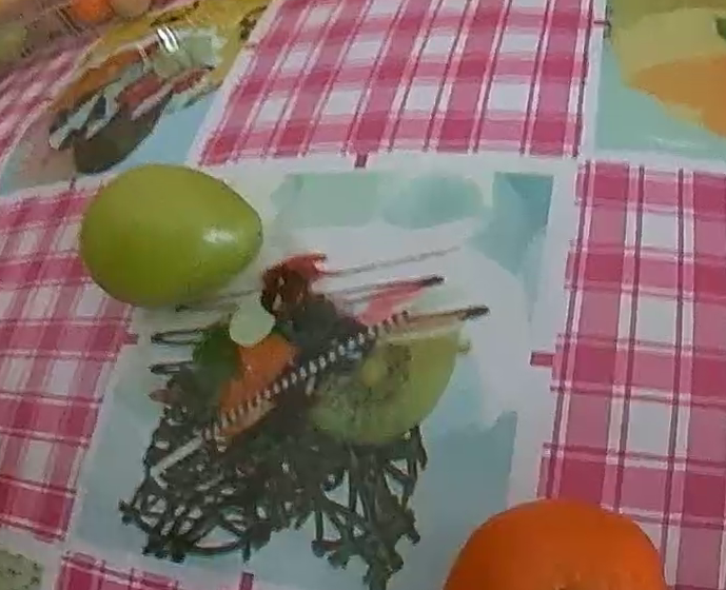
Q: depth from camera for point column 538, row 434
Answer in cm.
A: 13.0 centimetres from the camera.
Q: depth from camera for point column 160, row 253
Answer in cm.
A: 15.8 centimetres from the camera.
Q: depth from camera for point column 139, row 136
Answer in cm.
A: 23.4 centimetres from the camera.
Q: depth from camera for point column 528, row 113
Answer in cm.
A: 17.8 centimetres from the camera.
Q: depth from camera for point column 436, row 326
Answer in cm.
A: 15.1 centimetres from the camera.
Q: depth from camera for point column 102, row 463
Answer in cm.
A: 16.4 centimetres from the camera.
